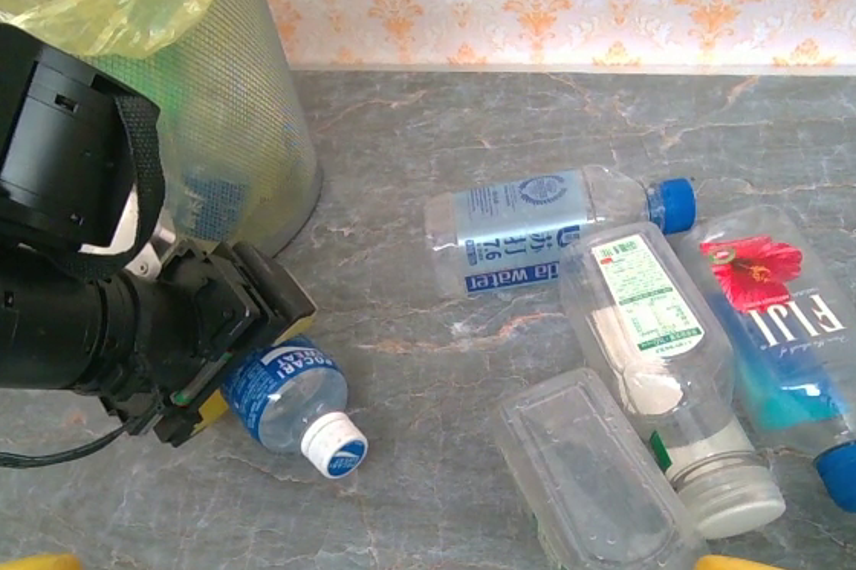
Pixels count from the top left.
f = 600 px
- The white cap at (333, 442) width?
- 3.0 cm
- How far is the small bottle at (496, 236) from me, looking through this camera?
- 35.3 cm
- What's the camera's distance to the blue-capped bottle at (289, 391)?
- 31.2 cm
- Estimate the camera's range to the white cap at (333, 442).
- 31.3 cm
